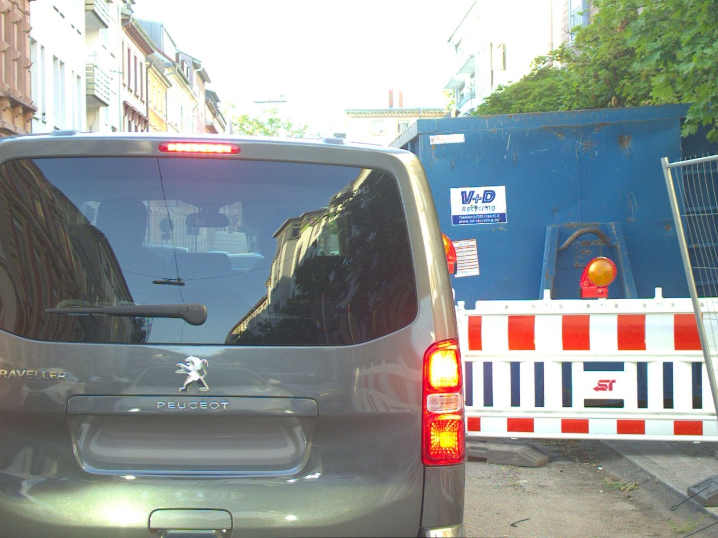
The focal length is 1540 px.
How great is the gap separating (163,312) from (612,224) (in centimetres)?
803

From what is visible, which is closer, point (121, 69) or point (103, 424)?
point (103, 424)

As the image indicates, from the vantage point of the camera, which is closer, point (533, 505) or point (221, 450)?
point (221, 450)

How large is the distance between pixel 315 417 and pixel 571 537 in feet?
12.6

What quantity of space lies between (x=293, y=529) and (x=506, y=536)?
12.1 ft

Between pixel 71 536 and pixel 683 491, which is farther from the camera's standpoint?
pixel 683 491

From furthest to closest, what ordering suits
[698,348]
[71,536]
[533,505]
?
1. [698,348]
2. [533,505]
3. [71,536]

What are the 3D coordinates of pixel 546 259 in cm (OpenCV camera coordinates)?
(150, -8, 1232)

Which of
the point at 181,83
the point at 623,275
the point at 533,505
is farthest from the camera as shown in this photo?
the point at 181,83

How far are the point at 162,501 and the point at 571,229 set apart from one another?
793 centimetres

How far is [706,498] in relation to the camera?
8.82 m

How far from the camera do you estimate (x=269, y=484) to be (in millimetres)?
4843

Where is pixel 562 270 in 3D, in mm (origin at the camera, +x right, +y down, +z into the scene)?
(1605, 7, 12121)

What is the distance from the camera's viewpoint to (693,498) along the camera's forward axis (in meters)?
9.14

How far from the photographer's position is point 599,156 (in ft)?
40.6

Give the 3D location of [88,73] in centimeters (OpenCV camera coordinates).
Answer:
(-842, -606, 4807)

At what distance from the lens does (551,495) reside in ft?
32.2

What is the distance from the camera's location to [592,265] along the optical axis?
40.5ft

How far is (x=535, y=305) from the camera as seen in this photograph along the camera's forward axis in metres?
12.1

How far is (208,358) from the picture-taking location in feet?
15.6

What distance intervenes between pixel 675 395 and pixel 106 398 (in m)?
8.38

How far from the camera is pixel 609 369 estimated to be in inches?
490

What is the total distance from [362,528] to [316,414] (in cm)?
39
